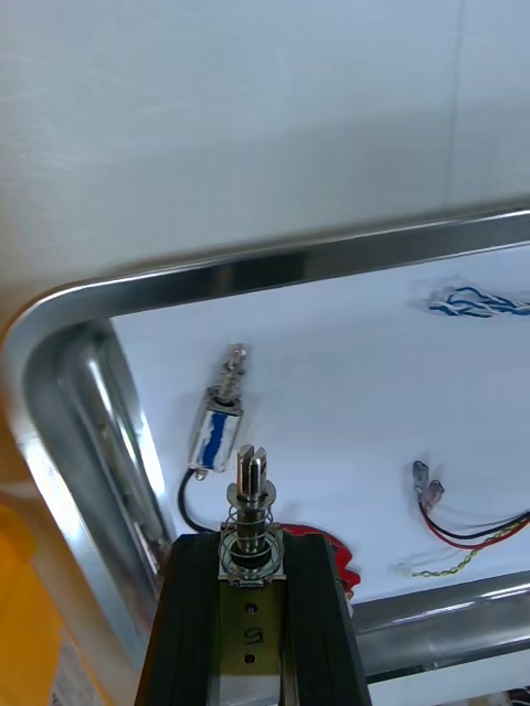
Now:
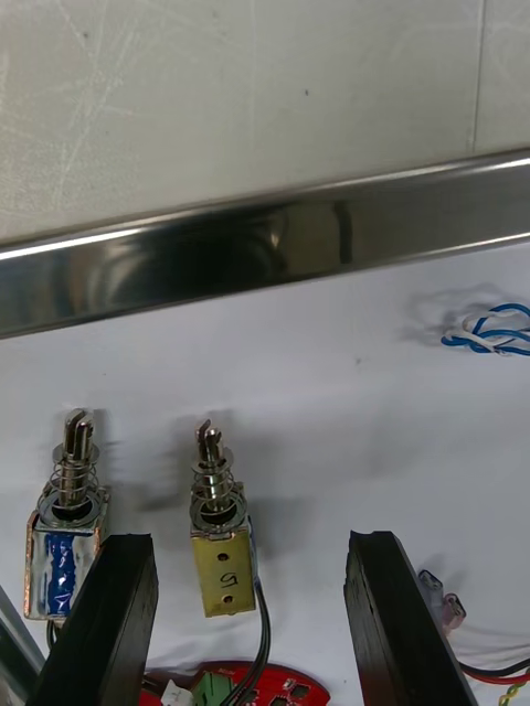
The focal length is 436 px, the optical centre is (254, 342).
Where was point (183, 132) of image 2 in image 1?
[301, 196]
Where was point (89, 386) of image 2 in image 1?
[236, 330]
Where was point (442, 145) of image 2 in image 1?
[430, 202]
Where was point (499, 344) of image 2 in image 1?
[461, 310]
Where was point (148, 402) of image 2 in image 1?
[266, 340]
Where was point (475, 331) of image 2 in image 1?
[448, 301]
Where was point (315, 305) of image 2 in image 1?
[361, 286]
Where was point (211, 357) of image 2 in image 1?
[303, 315]
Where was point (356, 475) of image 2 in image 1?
[378, 391]
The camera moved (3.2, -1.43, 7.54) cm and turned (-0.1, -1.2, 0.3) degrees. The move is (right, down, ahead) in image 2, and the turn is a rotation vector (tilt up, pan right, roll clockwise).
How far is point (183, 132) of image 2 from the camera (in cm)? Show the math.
Match in image 1: (301, 196)
Lens distortion: small
Corrected for the turn = (301, 196) rotated by (0.1, 1.2, -0.3) degrees = (310, 195)
Disparity in x = 310 - 183 = 127 px
Pixels from centre = 310 - 254 = 56 px
Depth = (focal length * move right - pixels from centre * move ahead) / disparity = (436 * 3.2 - 56 * 7.54) / 127 = (1395.2 - 422.24) / 127 = 972.96 / 127 = 7.7 cm
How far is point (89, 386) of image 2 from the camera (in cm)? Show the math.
Match in image 1: (236, 330)
Lens distortion: small
Corrected for the turn = (236, 330) rotated by (0.1, 1.2, -0.3) degrees = (245, 329)
Disparity in x = 245 - 89 = 156 px
Pixels from centre = 245 - 254 = -9 px
Depth = (focal length * move right - pixels from centre * move ahead) / disparity = (436 * 3.2 - (-9) * 7.54) / 156 = (1395.2 - (-67.86)) / 156 = 1463.06 / 156 = 9.4 cm
